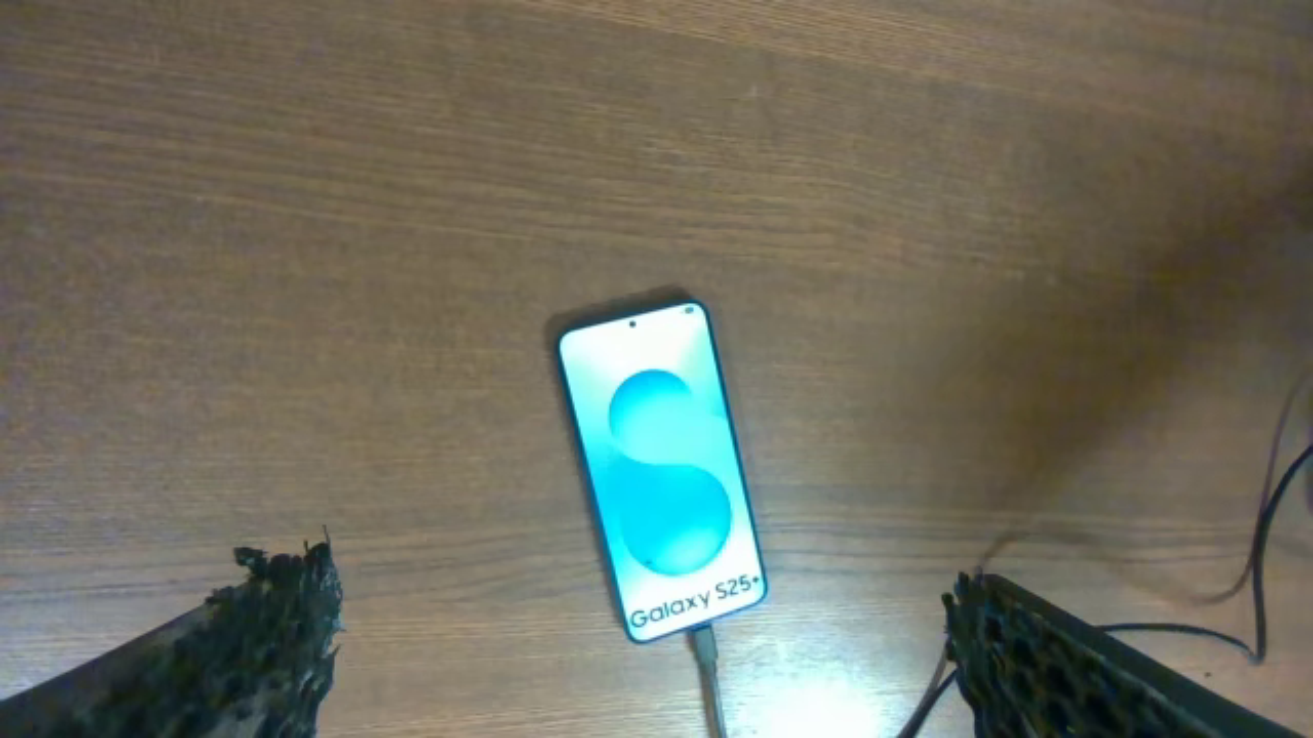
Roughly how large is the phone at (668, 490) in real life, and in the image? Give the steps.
True size ≈ 15.6 cm
Endpoints: (628, 314), (699, 621)
Size in pixels = sqrt((699 - 628)^2 + (621 - 314)^2) = 315 px
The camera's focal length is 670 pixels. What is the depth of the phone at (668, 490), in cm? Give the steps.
Distance = focal length * true size / size in pixels = 670 * 15.6 / 315 = 33.2 cm
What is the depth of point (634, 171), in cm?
32.2
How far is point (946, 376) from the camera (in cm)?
37.2
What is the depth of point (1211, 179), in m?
0.418
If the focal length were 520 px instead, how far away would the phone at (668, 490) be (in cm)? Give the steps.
Distance = focal length * true size / size in pixels = 520 * 15.6 / 315 = 25.8 cm
